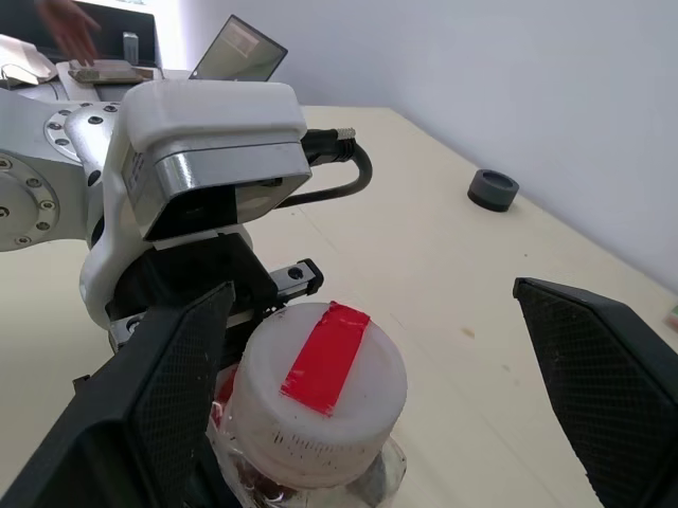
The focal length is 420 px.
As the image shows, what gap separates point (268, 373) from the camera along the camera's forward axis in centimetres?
10.2

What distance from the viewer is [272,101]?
105 millimetres

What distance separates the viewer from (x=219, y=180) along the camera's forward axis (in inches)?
3.71

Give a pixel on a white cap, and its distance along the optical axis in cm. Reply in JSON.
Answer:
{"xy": [318, 392], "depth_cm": 9.9}

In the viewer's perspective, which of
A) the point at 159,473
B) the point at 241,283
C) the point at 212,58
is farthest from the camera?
the point at 212,58

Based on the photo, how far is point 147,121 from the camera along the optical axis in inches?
3.52

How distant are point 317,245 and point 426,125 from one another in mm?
462

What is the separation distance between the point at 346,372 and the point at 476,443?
0.225 meters

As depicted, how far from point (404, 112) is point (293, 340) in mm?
771

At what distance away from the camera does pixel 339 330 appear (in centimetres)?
11.2

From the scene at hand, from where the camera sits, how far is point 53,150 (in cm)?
16.8

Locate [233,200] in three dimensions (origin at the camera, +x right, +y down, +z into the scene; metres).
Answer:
(-0.026, -0.014, 0.111)

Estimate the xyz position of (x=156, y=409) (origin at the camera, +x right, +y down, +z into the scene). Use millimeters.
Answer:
(-26, 23, 62)

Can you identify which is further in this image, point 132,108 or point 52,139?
point 52,139

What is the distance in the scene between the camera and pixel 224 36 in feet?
3.083

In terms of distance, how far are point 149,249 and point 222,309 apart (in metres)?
0.063

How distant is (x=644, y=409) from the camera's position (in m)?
0.062

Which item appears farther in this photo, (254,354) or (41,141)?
(41,141)
